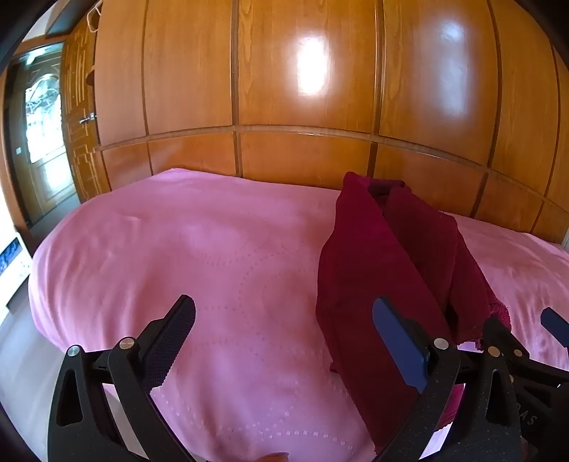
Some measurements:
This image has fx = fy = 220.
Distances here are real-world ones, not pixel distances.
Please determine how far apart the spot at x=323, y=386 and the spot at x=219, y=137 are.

64.5 centimeters.

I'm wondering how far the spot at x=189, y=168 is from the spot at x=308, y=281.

58.9 centimeters.

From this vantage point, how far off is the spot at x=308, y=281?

27.9 centimeters.

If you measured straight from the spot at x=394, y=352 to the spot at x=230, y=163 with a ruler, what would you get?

64.9 centimeters.

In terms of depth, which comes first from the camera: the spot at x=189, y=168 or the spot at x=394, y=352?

The spot at x=394, y=352.

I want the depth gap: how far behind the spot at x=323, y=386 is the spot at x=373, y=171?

37.8 centimeters.

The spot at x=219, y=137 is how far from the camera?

58.5 centimeters.

